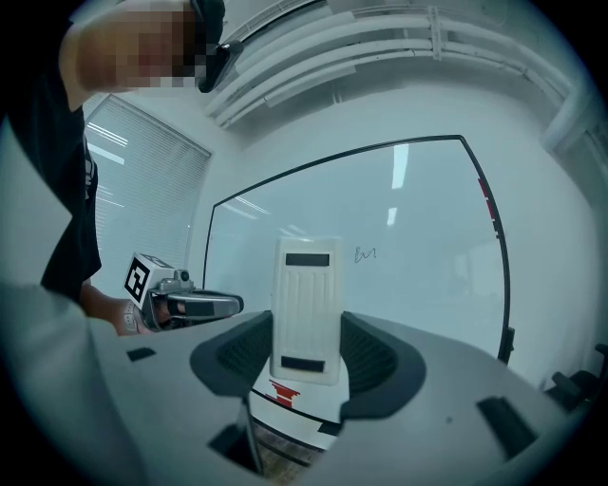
Query: Please identify which of the spot at pixel column 222, row 312 and the whiteboard at pixel column 427, row 218 is nearest the camera.
Result: The spot at pixel column 222, row 312.
Query: Need depth of the spot at pixel column 291, row 163 from the camera.
Result: 100.1 centimeters.
Query: How far is the whiteboard at pixel column 427, row 218 located from the spot at pixel column 422, row 240?
Result: 5.9 centimeters.
Query: Could you work out the distance between the spot at pixel column 291, row 163 and the spot at pixel column 432, row 213?
Result: 97.9 centimeters.
Query: ok so the spot at pixel column 283, row 277 and the spot at pixel column 432, row 213, which one is further away from the camera in this shot
Result: The spot at pixel column 432, row 213.
Query: From the camera's point of view, is the spot at pixel column 331, row 250 more than 20 centimeters away?
Result: No.
Query: Quick one: depth of the spot at pixel column 422, row 240?
Result: 29.3 centimeters.
